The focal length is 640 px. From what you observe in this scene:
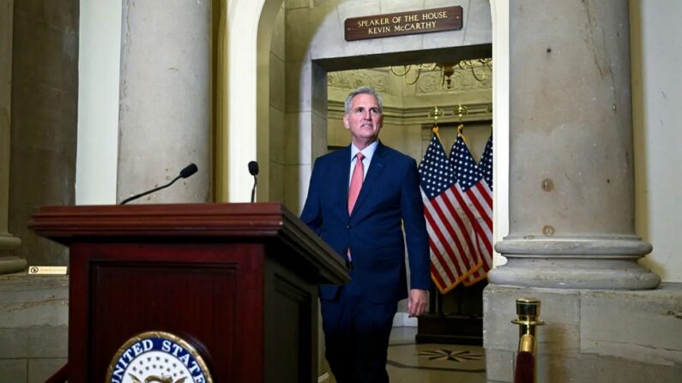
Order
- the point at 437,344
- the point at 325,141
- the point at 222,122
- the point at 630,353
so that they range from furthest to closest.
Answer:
the point at 437,344, the point at 325,141, the point at 222,122, the point at 630,353

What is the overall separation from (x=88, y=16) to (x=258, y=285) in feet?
12.4

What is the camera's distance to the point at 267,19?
439cm

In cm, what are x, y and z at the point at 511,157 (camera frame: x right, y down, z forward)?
(77, -15, 291)

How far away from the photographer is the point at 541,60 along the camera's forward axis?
2832 millimetres

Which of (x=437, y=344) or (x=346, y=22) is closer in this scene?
(x=346, y=22)

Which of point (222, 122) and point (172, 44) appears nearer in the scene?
point (172, 44)

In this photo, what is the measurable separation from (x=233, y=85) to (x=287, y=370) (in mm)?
2996

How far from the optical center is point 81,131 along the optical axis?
4441 mm

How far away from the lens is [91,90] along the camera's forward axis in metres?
4.44

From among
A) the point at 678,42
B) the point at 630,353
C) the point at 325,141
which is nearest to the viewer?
the point at 630,353

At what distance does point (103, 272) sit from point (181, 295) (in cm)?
21

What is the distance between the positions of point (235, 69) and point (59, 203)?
1485 mm

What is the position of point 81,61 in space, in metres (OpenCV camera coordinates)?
(-1.81, -0.91, 4.48)

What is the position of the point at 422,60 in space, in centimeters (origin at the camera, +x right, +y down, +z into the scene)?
(64, -103, 505)

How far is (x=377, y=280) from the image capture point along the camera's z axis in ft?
8.84

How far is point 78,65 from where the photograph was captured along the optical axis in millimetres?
4473

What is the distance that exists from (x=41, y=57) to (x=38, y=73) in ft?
0.36

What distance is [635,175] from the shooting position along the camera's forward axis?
3053 millimetres

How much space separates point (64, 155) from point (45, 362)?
5.15 feet

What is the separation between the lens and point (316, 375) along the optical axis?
176cm

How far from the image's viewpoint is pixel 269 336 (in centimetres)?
141
